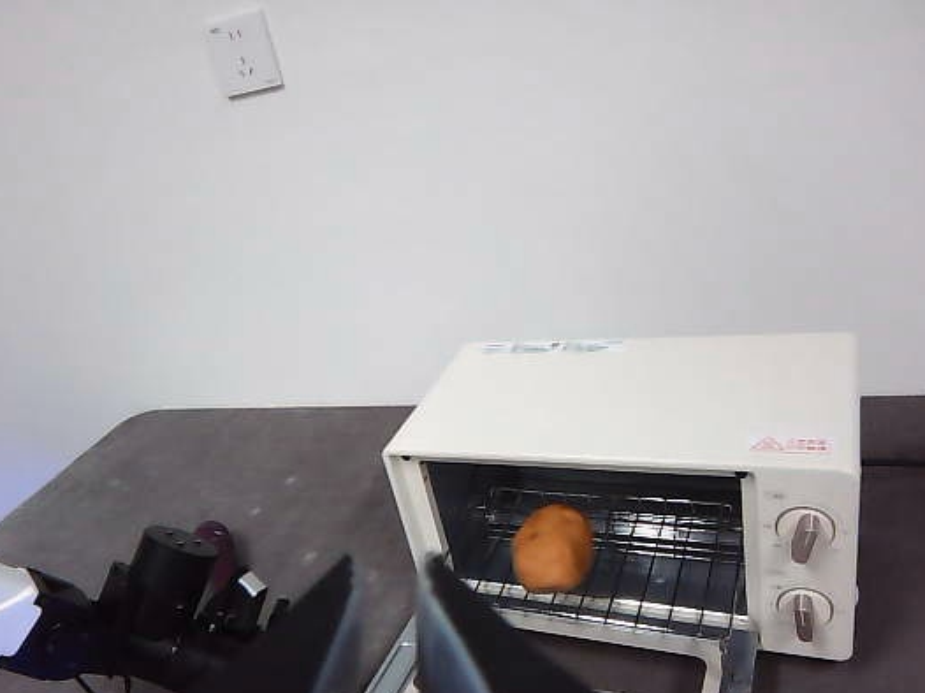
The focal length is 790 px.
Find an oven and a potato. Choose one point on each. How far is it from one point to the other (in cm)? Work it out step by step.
Oven: pixel (706, 452), depth ≈ 57.4 cm
Potato: pixel (553, 553), depth ≈ 66.4 cm
Offset in the image plane ≈ 12.8 cm
Depth offset = 66.4 − 57.4 = 9.0 cm
Straight-line distance = √(offset in the image plane² + depth offset²) = √(12.8² + 9.0²) = 15.6 cm
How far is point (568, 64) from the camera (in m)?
0.859
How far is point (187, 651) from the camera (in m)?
0.591
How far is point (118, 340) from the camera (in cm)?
131.1
